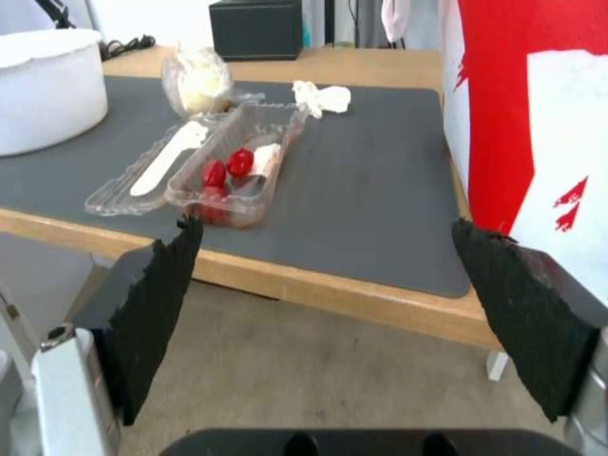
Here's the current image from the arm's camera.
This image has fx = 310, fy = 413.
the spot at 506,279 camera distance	0.097 meters
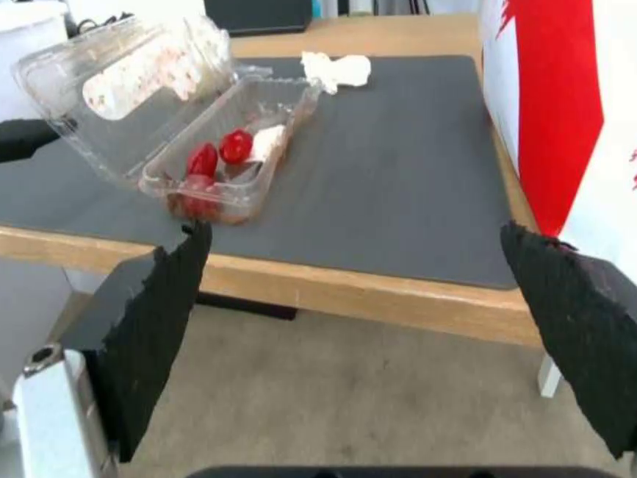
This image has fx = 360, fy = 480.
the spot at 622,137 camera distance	0.148 meters
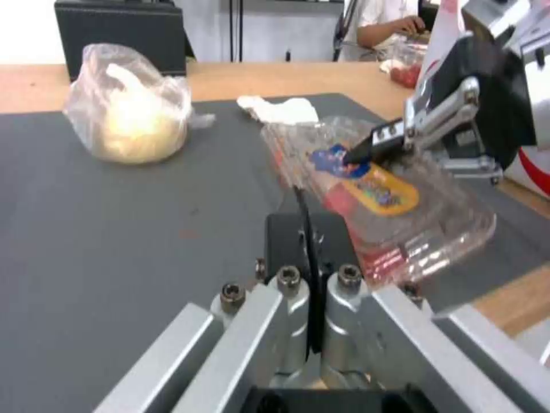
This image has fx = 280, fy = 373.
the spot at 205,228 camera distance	0.231 meters
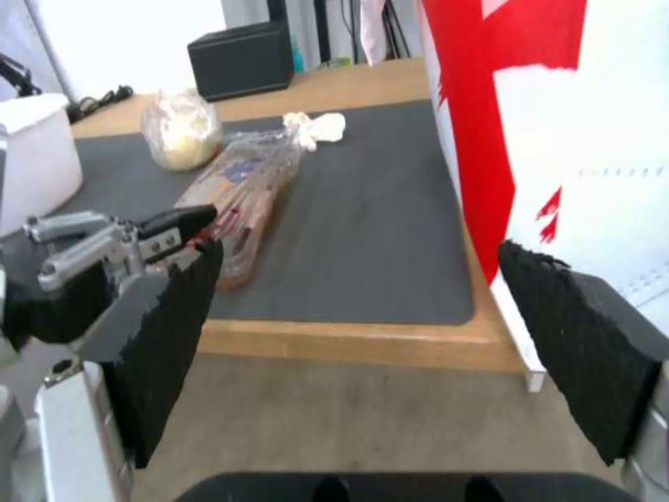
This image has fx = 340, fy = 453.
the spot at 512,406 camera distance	0.986 meters
